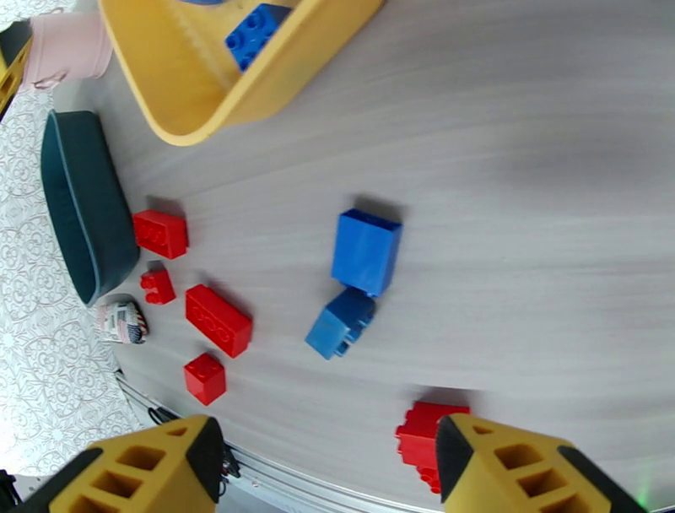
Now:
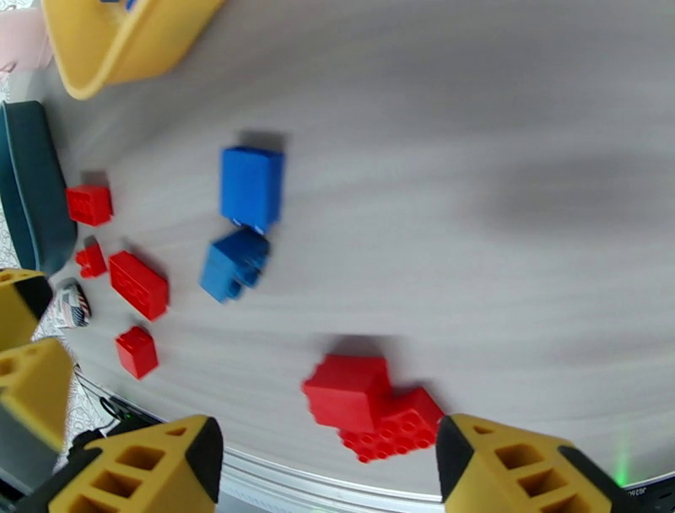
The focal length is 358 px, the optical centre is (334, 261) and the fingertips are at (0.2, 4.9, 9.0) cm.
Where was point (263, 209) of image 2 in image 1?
[380, 279]
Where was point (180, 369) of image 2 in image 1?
[254, 399]
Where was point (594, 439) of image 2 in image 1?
[624, 474]
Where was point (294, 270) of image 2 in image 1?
[400, 330]
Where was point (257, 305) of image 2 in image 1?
[356, 357]
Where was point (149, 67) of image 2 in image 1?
[256, 114]
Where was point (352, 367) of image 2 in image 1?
[440, 413]
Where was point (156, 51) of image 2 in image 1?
[268, 101]
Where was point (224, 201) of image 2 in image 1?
[335, 264]
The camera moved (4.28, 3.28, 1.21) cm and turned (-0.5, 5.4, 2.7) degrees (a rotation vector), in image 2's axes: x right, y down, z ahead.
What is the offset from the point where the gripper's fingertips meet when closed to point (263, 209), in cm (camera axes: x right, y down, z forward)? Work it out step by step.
Same point in image 1: (380, 279)
Lens distortion: small
Without the rotation = (380, 279) rotated by (0.5, -5.4, -2.7) degrees = (347, 274)
Disparity in x = 347 - 263 = 84 px
Pixels from centre = 347 - 334 = 13 px
Depth = (focal length * move right - pixels from centre * move ahead) / disparity = (358 * 4.28 - 13 * 1.21) / 84 = (1532.24 - 15.73) / 84 = 1516.51 / 84 = 18.1 cm
Right of the camera = (x - centre x) * depth / focal length = (263 - 334) * 18.1 / 358 = -3.6 cm
Down from the camera = (y - centre y) * depth / focal length = (209 - 261) * 18.1 / 358 = -2.6 cm
Offset = (right, down, depth) - fingertips = (-3.6, -2.6, 18.1) - (0.2, 4.9, 9.0) = (-3.8, -7.5, 9.1) cm
If I closed now, would that point be between the fingertips? no
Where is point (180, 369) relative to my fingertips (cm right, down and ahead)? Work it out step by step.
Same point in image 1: (254, 399)
Lens distortion: too large to triangulate
Depth: about 30.4 cm
Right of the camera: about -14.6 cm
Down from the camera: about 10.3 cm
Offset = (right, down, depth) - fingertips = (-14.6, 10.3, 30.4) - (0.2, 4.9, 9.0) = (-14.8, 5.4, 21.4) cm
If I closed now, would that point be between the fingertips? no
